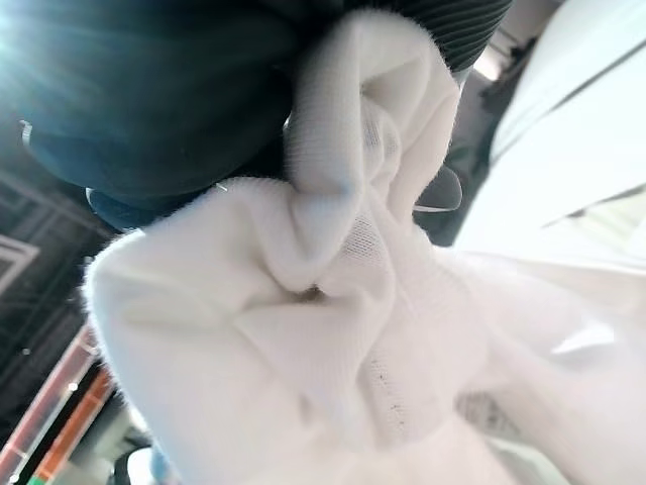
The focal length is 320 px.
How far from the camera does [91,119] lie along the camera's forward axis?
5.5cm

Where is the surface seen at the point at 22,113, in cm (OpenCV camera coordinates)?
(-4.9, -2.5, 5.4)

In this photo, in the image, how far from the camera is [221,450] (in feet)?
0.23

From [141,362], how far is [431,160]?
0.272ft

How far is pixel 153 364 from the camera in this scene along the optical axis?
0.07 m

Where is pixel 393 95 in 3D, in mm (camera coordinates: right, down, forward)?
(19, -35, 70)

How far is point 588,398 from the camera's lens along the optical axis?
0.457 ft

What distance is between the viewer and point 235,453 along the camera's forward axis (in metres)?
0.07

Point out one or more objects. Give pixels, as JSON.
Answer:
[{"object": "gathered white cloth", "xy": [333, 334]}]

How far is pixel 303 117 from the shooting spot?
0.200 feet

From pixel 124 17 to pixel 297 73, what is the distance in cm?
2.9

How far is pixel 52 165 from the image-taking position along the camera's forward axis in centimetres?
5.9

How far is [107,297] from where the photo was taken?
2.51 inches

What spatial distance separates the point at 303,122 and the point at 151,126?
0.03 meters
